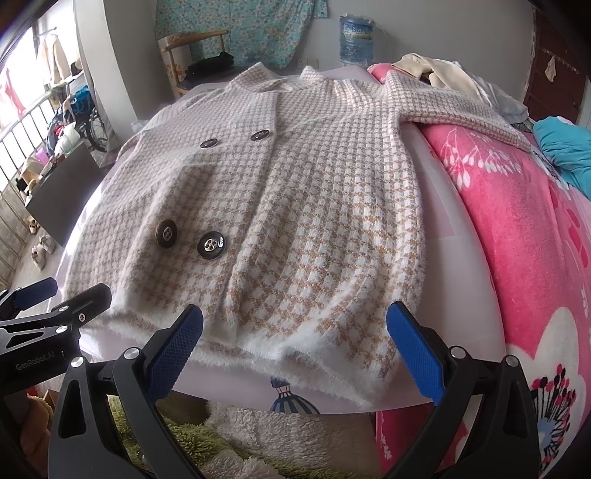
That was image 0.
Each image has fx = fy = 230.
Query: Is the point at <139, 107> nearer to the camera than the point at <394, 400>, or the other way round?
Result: point at <394, 400>
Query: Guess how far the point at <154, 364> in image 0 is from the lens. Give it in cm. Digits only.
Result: 6.1
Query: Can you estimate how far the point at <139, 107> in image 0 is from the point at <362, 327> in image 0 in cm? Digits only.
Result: 180.6
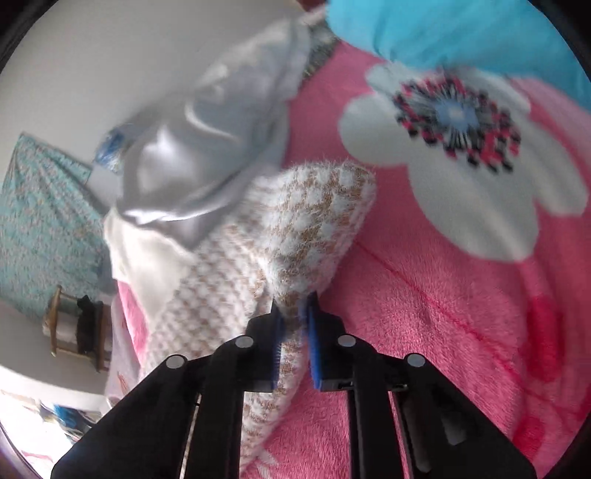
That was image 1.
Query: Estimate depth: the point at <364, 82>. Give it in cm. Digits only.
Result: 19.8
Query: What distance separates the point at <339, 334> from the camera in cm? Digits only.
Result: 8.3
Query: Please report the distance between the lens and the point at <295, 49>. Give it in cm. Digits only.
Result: 22.4
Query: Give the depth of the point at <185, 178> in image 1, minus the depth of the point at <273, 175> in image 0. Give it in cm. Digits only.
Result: -8.5
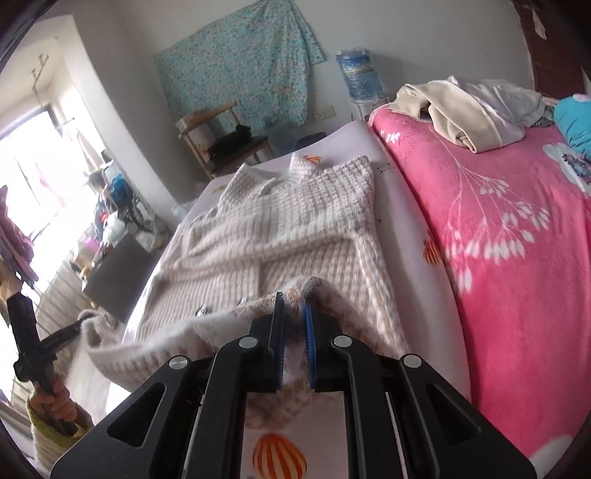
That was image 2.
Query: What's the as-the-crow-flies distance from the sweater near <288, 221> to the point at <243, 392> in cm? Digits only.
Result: 30.1
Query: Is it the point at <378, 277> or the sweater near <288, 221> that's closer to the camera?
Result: point at <378, 277>
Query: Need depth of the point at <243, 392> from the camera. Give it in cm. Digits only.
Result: 5.8
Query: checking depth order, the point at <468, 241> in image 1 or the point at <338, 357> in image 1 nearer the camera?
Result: point at <338, 357> in image 1
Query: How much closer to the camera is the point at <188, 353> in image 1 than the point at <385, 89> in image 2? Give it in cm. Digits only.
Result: 122.6
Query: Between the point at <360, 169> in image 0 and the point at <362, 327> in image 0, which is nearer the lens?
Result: point at <362, 327> in image 0
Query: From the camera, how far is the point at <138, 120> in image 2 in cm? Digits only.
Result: 122.8
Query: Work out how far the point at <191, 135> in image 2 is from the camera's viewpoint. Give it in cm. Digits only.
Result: 144.0
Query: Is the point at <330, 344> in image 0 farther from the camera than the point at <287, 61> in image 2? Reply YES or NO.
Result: NO
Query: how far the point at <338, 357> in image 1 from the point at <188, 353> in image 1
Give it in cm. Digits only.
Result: 11.7
